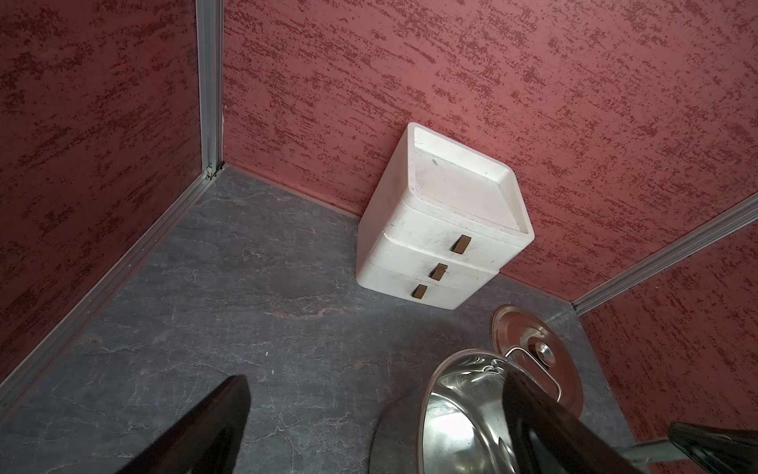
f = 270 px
### What left-right shift would put the TCP in line with the white three-drawer box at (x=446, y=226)?
A. 12 centimetres right
B. 12 centimetres left
A. 12 centimetres right

### The white three-drawer box — depth?
A. 46 centimetres
B. 72 centimetres
C. 29 centimetres
D. 113 centimetres
A. 46 centimetres

